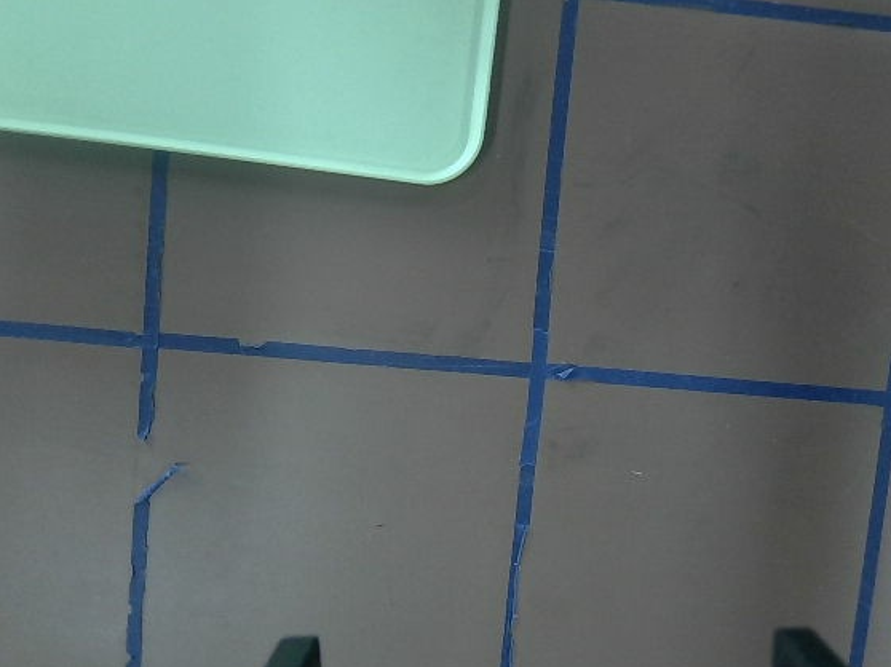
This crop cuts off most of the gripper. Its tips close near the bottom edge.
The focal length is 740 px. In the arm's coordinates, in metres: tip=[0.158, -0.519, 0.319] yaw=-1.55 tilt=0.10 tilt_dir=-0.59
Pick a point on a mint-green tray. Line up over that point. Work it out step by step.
Mint-green tray: at (368, 86)
Where the gripper would land: (483, 462)
Error right in the picture ≈ -0.066 m
Error up in the picture ≈ 0.234 m
Picture right, in the arm's axes = (cos(yaw), sin(yaw)) = (cos(-1.55), sin(-1.55)) = (0.021, -1.000)
Picture up, in the arm's axes = (-sin(yaw), cos(yaw)) = (1.000, 0.021)
Move = error right · picture right + error up · picture up = -0.066 · (0.021, -1.000) + 0.234 · (1.000, 0.021) = (0.233, 0.071) m
Target = tip + move = (0.158, -0.519) + (0.233, 0.071) = (0.391, -0.448) m
Length of the move = √(0.233² + 0.071²) = 0.244 m
Lined up to begin with (within 0.02 m)? 0.244 ≥ 0.02, so no
